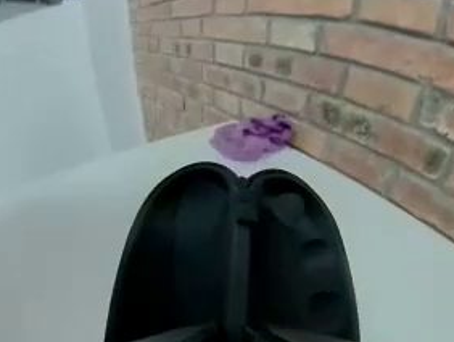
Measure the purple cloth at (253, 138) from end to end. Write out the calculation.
True span ~ 14.9 cm
Endpoints: (216, 148), (291, 130)
Span in the image = sqrt((291 - 216)**2 + (148 - 130)**2) = 77 px
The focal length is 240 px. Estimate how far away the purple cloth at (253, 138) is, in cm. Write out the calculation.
Depth = focal length * true span / span in the image = 240 * 14.9 / 77 = 46.4 cm
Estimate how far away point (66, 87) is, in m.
1.045
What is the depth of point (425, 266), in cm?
25.3
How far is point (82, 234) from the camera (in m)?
0.287
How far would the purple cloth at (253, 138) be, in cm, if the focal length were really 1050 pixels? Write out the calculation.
Depth = focal length * true span / span in the image = 1050 * 14.9 / 77 = 203.2 cm
